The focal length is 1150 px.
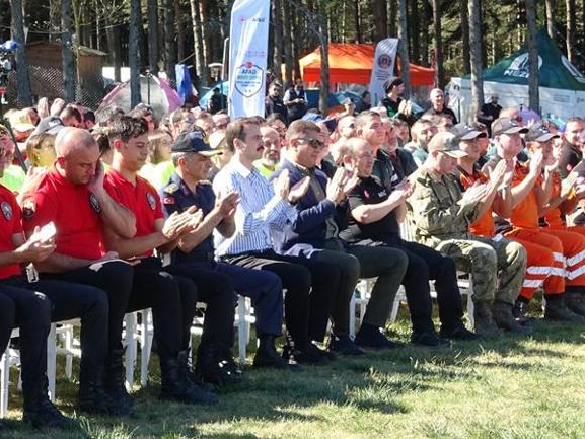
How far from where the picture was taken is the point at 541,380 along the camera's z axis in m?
6.51

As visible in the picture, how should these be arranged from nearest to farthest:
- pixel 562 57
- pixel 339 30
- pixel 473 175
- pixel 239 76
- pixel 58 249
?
1. pixel 58 249
2. pixel 473 175
3. pixel 239 76
4. pixel 562 57
5. pixel 339 30

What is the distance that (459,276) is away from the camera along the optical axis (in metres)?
8.60

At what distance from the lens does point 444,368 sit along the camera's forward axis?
686 centimetres

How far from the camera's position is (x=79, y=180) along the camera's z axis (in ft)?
18.5

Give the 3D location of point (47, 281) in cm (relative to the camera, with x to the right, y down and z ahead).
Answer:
(-119, 30, 555)

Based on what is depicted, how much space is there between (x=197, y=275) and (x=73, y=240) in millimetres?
858

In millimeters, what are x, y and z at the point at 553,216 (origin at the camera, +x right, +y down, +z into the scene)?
(2124, -25, 9368)

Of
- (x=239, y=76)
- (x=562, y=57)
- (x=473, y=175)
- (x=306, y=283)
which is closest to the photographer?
(x=306, y=283)

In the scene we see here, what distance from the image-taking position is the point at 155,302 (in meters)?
5.96

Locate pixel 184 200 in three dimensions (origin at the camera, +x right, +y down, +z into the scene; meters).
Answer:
(-0.62, -0.11, 6.54)

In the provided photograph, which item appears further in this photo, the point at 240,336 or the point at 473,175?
the point at 473,175

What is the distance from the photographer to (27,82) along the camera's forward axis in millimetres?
20574

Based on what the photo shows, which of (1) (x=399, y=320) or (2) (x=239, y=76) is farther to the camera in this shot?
(2) (x=239, y=76)

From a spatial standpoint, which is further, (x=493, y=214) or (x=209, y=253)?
(x=493, y=214)

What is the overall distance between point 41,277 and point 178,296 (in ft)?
2.36

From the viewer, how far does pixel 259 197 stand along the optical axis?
708 centimetres

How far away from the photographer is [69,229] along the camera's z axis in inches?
224

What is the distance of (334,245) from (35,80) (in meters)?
21.5

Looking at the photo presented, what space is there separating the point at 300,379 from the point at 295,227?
1.17 metres

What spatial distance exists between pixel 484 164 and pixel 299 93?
14.0 meters

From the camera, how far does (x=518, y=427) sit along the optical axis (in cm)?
540

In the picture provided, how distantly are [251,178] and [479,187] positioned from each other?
1807 millimetres
